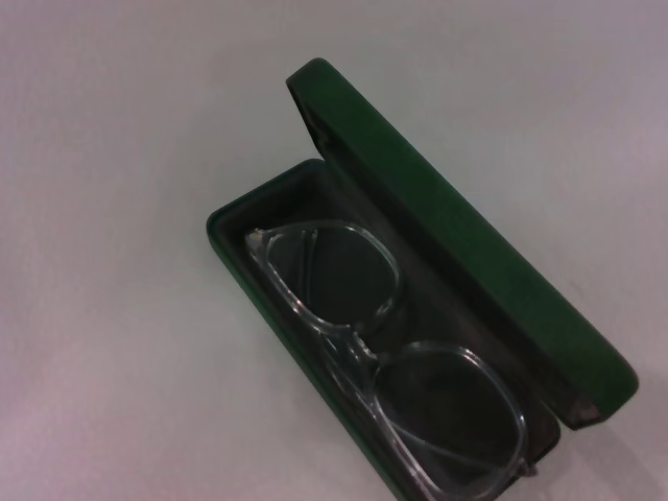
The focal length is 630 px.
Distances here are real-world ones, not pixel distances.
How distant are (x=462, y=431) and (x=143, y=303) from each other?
5.64 inches

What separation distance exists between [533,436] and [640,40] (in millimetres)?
252

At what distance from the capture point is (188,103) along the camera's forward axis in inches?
12.94

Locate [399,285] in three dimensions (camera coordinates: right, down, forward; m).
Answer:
(0.025, 0.014, 0.269)

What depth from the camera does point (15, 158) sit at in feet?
1.009

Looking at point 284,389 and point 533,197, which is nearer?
point 284,389

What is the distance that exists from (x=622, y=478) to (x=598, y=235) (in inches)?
4.40

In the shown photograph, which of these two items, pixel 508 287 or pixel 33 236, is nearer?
pixel 508 287

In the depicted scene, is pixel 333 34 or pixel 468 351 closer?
pixel 468 351

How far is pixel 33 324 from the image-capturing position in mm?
267

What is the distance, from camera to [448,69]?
350 millimetres

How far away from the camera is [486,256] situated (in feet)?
0.672

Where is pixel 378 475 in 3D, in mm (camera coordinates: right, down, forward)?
(14, 87, 246)

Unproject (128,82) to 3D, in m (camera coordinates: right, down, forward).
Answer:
(-0.111, -0.089, 0.334)

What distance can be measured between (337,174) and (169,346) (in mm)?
104

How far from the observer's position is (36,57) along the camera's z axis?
1.112 feet

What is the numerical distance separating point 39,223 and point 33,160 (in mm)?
37

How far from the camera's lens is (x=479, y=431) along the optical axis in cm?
24.3

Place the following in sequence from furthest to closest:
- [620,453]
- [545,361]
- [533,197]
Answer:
[533,197] → [620,453] → [545,361]

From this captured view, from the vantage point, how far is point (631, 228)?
30.8 cm

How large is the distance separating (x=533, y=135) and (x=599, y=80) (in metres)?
0.057

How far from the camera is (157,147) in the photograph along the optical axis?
1.031 feet

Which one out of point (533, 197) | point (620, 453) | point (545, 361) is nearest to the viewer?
point (545, 361)
